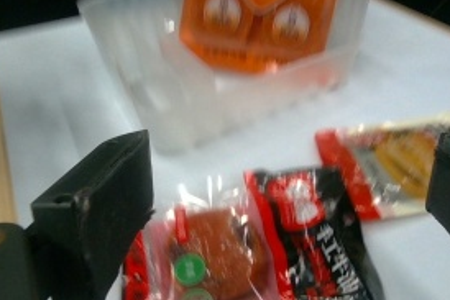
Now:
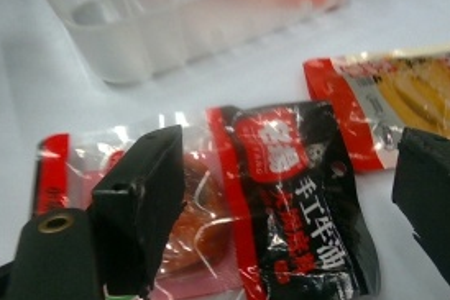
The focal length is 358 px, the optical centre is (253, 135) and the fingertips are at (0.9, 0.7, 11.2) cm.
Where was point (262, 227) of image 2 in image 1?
[295, 263]
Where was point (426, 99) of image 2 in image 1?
[411, 163]
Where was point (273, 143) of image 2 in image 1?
[297, 199]
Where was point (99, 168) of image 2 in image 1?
[163, 221]
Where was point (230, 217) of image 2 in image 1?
[270, 257]
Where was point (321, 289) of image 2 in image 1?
out of view
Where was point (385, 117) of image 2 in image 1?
[381, 178]
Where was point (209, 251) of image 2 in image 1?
[257, 283]
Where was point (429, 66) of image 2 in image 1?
[412, 137]
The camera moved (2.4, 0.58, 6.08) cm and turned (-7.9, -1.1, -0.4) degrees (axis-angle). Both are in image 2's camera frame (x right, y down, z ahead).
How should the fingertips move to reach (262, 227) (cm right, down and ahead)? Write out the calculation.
In image 1: (295, 263)
Lens distortion: small
With the camera's turn undone = (295, 263) rotated by (7.9, 1.1, 0.4) degrees = (300, 210)
Shift in x = 300 − 262 = 38 px
Pixels from centre = 300 − 253 = 47 px
Depth = (focal length × move right − pixels from centre × move ahead) ÷ shift = (358 × 2.4 − 47 × 6.08) ÷ 38 = (859.2 − 285.76) ÷ 38 = 573.44 ÷ 38 = 15.1 cm
Right of the camera = (x − centre x) × depth ÷ focal length = (262 − 253) × 15.1 ÷ 358 = 0.4 cm
Down from the camera = (y − centre y) × depth ÷ focal length = (227 − 135) × 15.1 ÷ 358 = 3.9 cm
From the fingertips = (right, down, depth) − fingertips = (0.4, 3.9, 15.1) − (0.9, 0.7, 11.2) = (-0.5, 3.2, 3.9) cm
Between the fingers? no
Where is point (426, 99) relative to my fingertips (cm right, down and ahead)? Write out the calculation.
In image 1: (411, 163)
Lens distortion: small
With the camera's turn undone = (411, 163) rotated by (7.9, 1.1, 0.4) degrees = (419, 115)
Shift in y = 115 − 99 = 16 px
Pixels from centre = 115 − 135 = -20 px
Depth = (focal length × move down − pixels from centre × move ahead) ÷ shift = (358 × 0.58 − (-20) × 6.08) ÷ 16 = (207.64 − (-121.6)) ÷ 16 = 329.24 ÷ 16 = 20.6 cm
Right of the camera = (x − centre x) × depth ÷ focal length = (426 − 253) × 20.6 ÷ 358 = 10.0 cm
Down from the camera = (y − centre y) × depth ÷ focal length = (99 − 135) × 20.6 ÷ 358 = -2.1 cm
From the fingertips = (right, down, depth) − fingertips = (10.0, -2.1, 20.6) − (0.9, 0.7, 11.2) = (9.1, -2.8, 9.4) cm
Between the fingers? no
